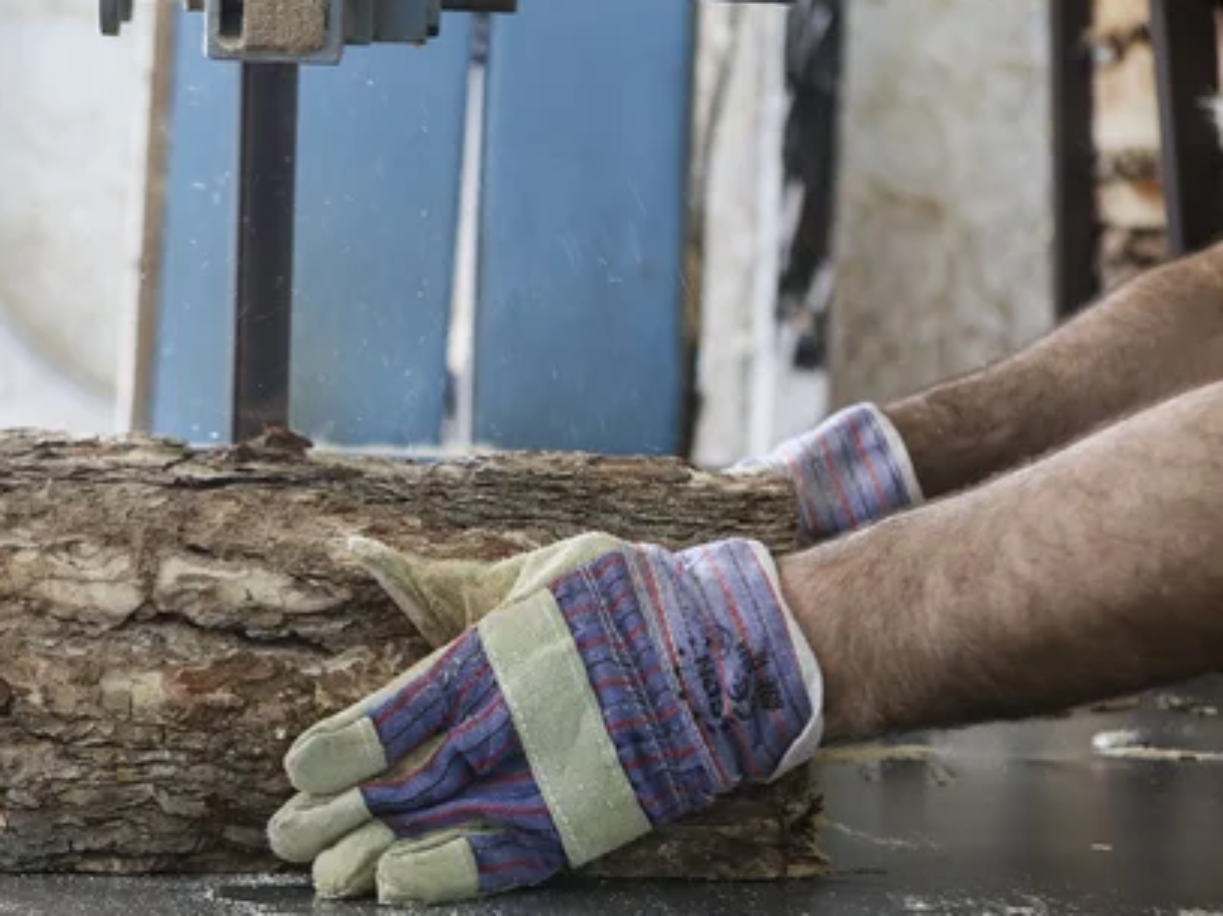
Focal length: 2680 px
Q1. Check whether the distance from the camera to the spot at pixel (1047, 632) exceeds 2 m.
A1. no

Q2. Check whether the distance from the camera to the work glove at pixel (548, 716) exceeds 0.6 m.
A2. yes

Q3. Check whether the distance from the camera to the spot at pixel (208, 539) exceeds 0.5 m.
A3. yes

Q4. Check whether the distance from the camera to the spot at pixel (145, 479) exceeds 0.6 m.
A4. yes

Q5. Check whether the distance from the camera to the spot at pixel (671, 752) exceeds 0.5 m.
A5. yes

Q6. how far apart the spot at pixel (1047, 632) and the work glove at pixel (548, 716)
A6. around 20.5 cm

